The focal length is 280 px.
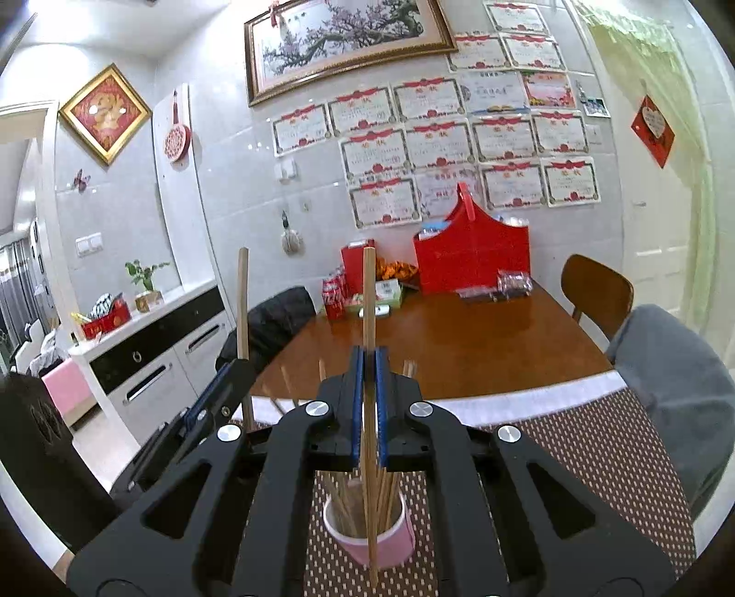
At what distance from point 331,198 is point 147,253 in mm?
1124

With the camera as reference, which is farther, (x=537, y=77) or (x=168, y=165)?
(x=168, y=165)

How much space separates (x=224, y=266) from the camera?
1.399 m

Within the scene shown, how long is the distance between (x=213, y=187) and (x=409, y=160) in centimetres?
100.1

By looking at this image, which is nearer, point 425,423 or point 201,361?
point 425,423

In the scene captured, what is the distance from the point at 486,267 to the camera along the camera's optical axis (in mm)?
922

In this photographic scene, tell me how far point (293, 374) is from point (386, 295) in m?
0.471

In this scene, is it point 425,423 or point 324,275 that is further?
point 324,275

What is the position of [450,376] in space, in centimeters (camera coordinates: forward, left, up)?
(53.8, -16.6, -19.1)

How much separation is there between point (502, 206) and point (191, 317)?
59.21 inches

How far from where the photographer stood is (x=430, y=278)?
999mm

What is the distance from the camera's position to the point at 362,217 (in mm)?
1166

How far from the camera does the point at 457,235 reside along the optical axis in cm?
90.8

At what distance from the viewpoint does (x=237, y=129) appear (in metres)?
1.142

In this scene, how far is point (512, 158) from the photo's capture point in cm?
95.3

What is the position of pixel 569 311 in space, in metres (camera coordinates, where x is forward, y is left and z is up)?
(1.052, -0.909, -0.129)

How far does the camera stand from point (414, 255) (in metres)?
1.168
